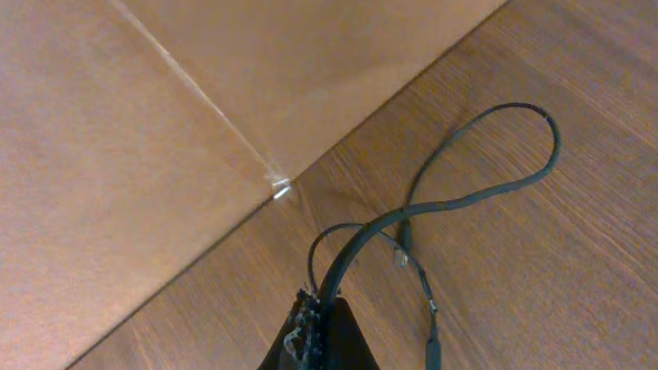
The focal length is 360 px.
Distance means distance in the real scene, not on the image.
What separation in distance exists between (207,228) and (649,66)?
450 millimetres

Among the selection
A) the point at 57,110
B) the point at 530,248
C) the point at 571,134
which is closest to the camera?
the point at 57,110

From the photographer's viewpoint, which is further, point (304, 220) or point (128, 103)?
point (304, 220)

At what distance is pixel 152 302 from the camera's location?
366 mm

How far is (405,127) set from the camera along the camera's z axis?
0.373 m

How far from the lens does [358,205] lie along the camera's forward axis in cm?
35.6

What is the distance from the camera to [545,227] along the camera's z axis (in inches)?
12.38

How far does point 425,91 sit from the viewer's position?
1.258ft

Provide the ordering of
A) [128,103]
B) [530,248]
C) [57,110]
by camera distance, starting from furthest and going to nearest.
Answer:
[530,248]
[128,103]
[57,110]

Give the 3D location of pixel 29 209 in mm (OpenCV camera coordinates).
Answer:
(-172, 14, 206)

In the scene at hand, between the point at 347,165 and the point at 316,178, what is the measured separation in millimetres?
34

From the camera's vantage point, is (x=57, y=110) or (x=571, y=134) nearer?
(x=57, y=110)

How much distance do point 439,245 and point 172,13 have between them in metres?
0.269

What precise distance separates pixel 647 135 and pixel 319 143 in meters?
0.298

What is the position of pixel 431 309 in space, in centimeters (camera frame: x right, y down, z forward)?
(8.8, 10.7, 31.0)

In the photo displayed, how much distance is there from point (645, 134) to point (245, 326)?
40.5cm

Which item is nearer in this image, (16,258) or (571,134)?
(16,258)

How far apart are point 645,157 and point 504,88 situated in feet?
0.441

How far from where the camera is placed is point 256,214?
14.77 inches

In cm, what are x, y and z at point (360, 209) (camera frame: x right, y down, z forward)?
(3.1, 2.4, 35.4)

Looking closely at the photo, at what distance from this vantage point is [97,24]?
16.3 cm

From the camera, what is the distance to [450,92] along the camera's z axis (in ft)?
1.237

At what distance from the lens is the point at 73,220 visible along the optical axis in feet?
0.764
